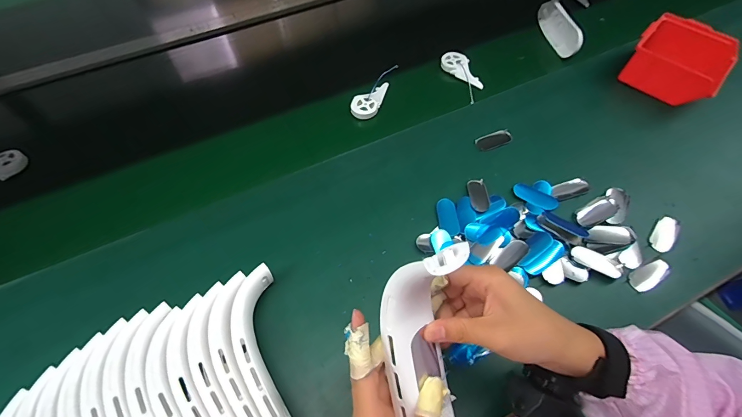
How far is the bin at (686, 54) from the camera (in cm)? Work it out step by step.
Edge pixels: (638, 41), (724, 81)
Physical span ≈ 15.7 cm
Span in pixels = sqrt((724 - 638)^2 + (81 - 41)^2) = 95 px
Focal length ≈ 360 px
Depth = focal length * physical span / span in pixels = 360 * 15.7 / 95 = 59.5 cm
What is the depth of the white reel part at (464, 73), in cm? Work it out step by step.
Edge pixels: (440, 57), (474, 98)
Physical span ≈ 9.4 cm
Span in pixels = sqrt((474 - 440)^2 + (98 - 57)^2) = 53 px
Depth = focal length * physical span / span in pixels = 360 * 9.4 / 53 = 63.8 cm
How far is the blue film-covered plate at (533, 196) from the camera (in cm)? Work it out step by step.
Edge pixels: (512, 187), (557, 207)
Physical span ≈ 6.7 cm
Span in pixels = sqrt((557 - 512)^2 + (207 - 187)^2) = 49 px
Depth = focal length * physical span / span in pixels = 360 * 6.7 / 49 = 49.2 cm
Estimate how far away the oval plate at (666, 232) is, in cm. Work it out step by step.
Edge pixels: (673, 218), (656, 251)
Physical span ≈ 4.8 cm
Span in pixels = sqrt((673 - 656)^2 + (251 - 218)^2) = 37 px
Depth = focal length * physical span / span in pixels = 360 * 4.8 / 37 = 46.7 cm
